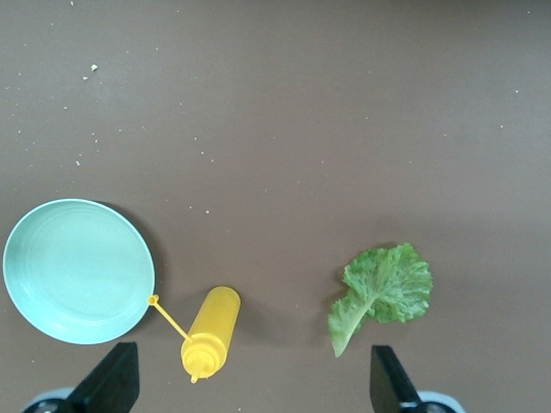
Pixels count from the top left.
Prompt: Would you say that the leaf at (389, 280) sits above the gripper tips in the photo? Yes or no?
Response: Yes.

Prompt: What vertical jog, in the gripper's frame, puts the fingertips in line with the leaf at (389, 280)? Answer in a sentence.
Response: The up/down offset of the leaf at (389, 280) from the tool axis, in the gripper's own frame, is 7.4 centimeters down.

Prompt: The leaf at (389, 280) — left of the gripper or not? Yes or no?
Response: No

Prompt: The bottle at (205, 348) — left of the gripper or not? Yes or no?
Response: Yes

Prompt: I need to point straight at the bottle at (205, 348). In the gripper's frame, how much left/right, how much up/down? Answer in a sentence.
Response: Aligning the claw with the bottle at (205, 348) in the gripper's own frame takes 6.6 centimeters left and 10.5 centimeters down.

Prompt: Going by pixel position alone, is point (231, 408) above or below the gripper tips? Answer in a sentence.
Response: In the image, point (231, 408) is below the gripper tips.

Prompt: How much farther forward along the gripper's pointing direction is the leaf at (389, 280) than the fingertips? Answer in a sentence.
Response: The leaf at (389, 280) lies ahead of the gripper tips, along the gripper axis, by 34.9 centimeters.

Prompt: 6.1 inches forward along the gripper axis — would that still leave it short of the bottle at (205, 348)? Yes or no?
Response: Yes

